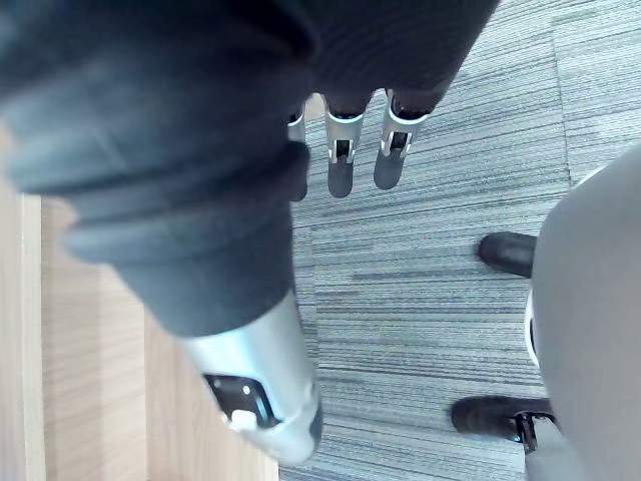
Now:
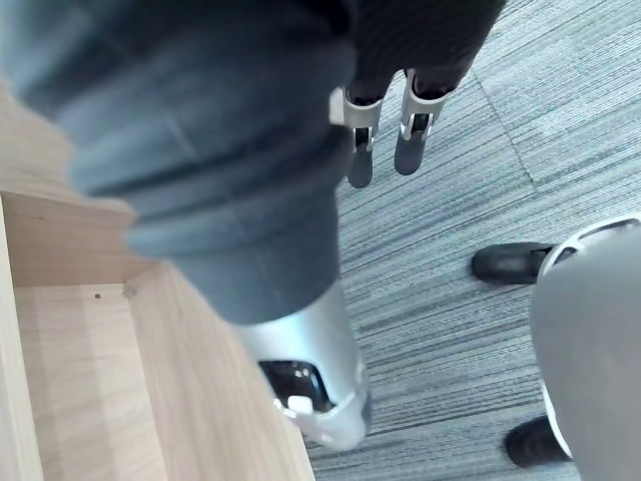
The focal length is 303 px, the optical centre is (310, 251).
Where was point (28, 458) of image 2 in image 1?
[33, 289]
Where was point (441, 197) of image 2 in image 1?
[474, 171]
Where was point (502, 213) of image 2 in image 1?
[528, 203]
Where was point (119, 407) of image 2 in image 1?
[117, 284]
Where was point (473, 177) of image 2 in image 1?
[513, 159]
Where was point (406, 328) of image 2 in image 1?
[396, 286]
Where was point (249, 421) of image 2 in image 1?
hidden
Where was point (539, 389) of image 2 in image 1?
[499, 372]
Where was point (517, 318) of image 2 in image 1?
[503, 305]
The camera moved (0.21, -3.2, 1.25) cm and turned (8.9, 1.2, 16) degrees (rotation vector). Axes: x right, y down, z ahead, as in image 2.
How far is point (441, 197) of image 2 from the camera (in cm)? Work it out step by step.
Same point in image 1: (474, 171)
Lens distortion: small
Corrected for the turn = (474, 171) rotated by (-8.9, -1.2, -16) degrees = (439, 181)
Disparity in y = 181 - 197 = -16 px
Pixels from centre = 181 - 251 = -70 px
Depth = (focal length · move down - pixels from centre · move ahead) / disparity = (303 · (-3.2) - (-70) · 1.25) / (-16) = (-969.6 - (-87.5)) / (-16) = -882.1 / (-16) = 55.1 cm
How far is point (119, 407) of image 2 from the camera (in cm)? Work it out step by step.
Same point in image 1: (117, 284)
Lens distortion: small
Corrected for the turn = (117, 284) rotated by (-8.9, -1.2, -16) degrees = (124, 390)
Disparity in y = 390 - 407 = -17 px
Pixels from centre = 390 - 251 = 139 px
Depth = (focal length · move down - pixels from centre · move ahead) / disparity = (303 · (-3.2) - 139 · 1.25) / (-17) = (-969.6 - 173.75) / (-17) = -1143.35 / (-17) = 67.3 cm
